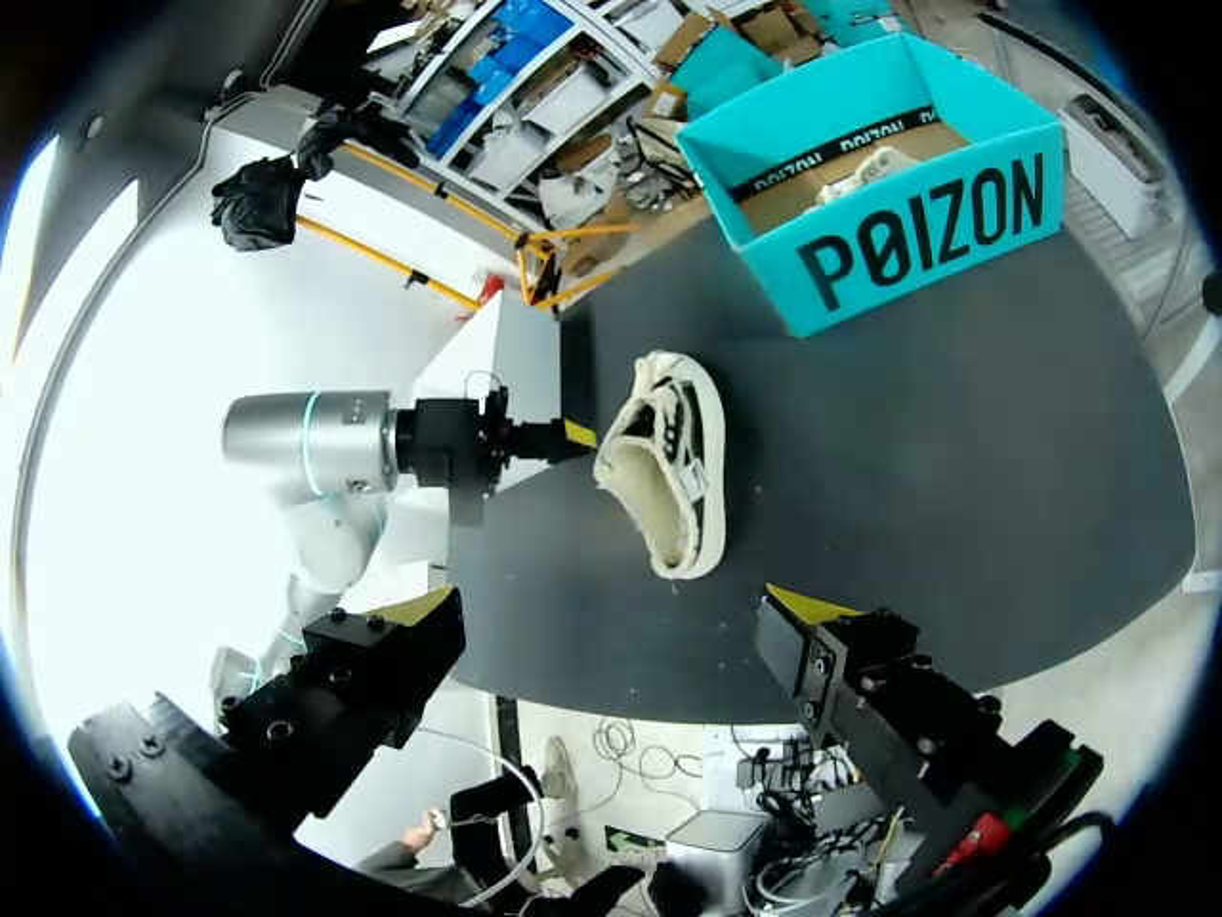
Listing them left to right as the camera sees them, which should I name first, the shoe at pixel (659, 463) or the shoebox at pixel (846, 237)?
The shoe.
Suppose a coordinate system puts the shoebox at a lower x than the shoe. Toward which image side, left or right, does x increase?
Left.
